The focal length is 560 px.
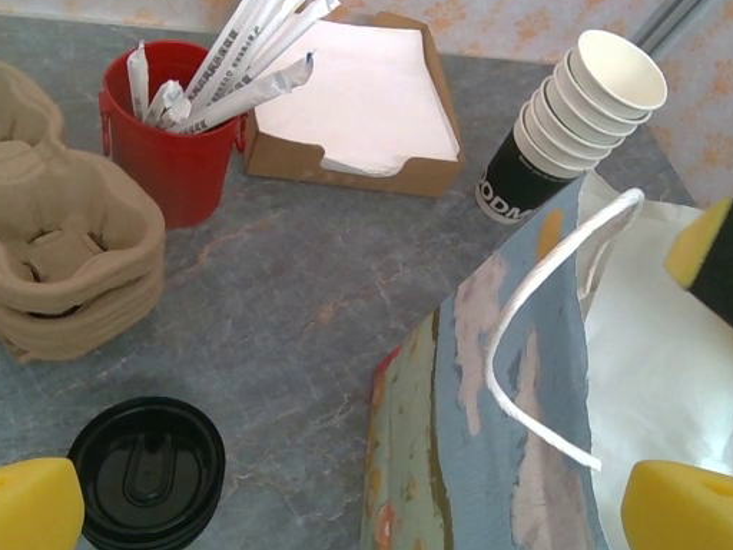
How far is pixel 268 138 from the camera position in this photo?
1.582 feet

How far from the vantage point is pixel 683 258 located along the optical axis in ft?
0.680

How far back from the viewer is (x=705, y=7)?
78.6 centimetres

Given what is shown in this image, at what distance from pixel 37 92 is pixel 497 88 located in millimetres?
546

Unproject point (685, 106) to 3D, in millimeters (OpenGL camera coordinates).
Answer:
(460, 243, -827)

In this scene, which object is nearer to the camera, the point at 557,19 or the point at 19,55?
the point at 19,55

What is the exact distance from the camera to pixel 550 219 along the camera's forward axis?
25.3 cm

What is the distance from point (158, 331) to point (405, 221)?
26.2 centimetres

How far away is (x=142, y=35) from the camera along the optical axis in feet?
1.854

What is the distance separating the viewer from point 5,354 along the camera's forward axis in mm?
375

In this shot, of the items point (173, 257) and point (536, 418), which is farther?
point (173, 257)

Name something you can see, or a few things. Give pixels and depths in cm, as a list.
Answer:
- cardboard napkin box (351, 98): 54.8 cm

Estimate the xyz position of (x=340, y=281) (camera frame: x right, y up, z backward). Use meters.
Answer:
(-0.024, -0.006, -0.502)

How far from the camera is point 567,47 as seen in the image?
2.727 ft

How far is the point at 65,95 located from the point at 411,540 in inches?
18.43

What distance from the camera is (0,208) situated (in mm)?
328

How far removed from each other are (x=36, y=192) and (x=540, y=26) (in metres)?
0.689

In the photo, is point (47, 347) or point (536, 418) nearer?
point (536, 418)
